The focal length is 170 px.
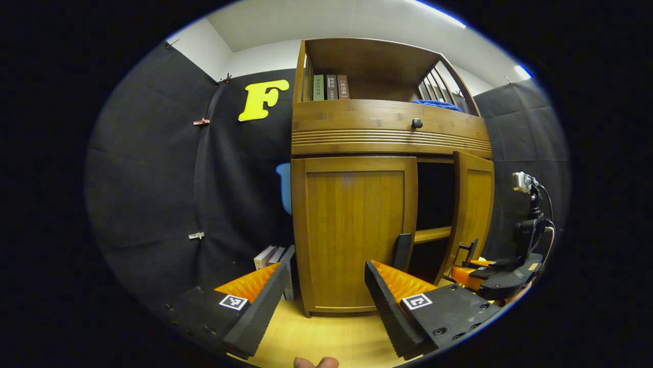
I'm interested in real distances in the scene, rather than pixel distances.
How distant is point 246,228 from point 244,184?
267 millimetres

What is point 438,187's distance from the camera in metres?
0.507

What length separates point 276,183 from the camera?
30.83 inches

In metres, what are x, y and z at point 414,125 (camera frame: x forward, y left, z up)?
(0.308, -0.204, 0.159)

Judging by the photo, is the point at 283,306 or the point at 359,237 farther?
the point at 283,306

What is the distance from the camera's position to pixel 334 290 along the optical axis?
367 mm

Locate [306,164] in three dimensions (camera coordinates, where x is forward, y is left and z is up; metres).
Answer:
(0.350, 0.040, 0.056)

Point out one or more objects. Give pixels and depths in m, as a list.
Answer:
- wooden shoe cabinet (357,133): 0.338 m
- shelf (432,234): 0.355 m
- dark knob (417,123): 0.301 m
- blue cloth (436,104): 0.383 m
- dark flat handle (403,251): 0.305 m

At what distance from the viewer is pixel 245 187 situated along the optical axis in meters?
0.781

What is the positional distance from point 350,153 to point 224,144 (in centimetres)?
76.6

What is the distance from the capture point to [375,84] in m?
0.697

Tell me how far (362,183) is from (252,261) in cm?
85.4

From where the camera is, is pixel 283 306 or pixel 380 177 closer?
pixel 380 177

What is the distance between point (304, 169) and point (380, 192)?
176 millimetres

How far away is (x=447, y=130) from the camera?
30.6 cm

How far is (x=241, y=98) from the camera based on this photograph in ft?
2.535

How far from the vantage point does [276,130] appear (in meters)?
0.778

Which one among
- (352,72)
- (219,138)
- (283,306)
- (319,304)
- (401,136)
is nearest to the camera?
(401,136)
